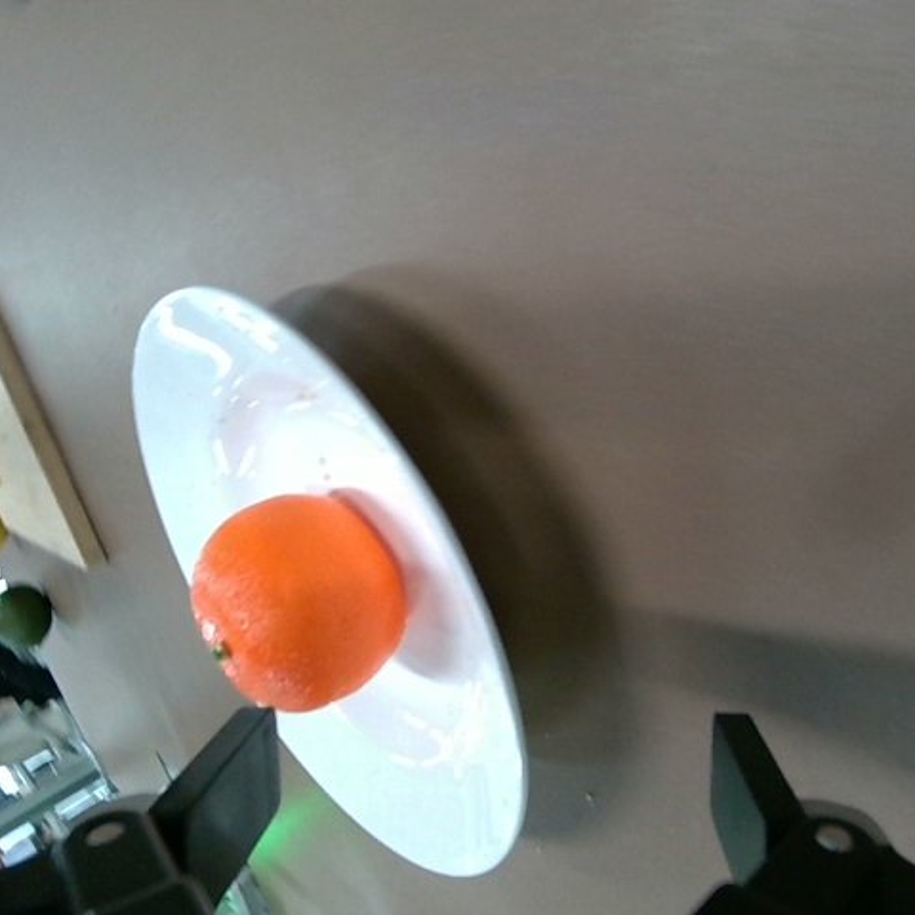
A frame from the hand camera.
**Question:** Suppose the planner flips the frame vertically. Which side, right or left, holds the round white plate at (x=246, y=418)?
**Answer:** Left.

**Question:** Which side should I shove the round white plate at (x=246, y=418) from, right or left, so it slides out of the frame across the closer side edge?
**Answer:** Right.

